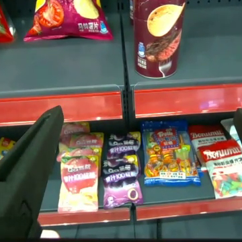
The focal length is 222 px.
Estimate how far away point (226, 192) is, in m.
0.631
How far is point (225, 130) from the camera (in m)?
0.750
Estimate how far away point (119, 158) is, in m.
0.696
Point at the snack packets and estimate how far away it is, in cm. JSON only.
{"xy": [166, 155], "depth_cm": 68.0}
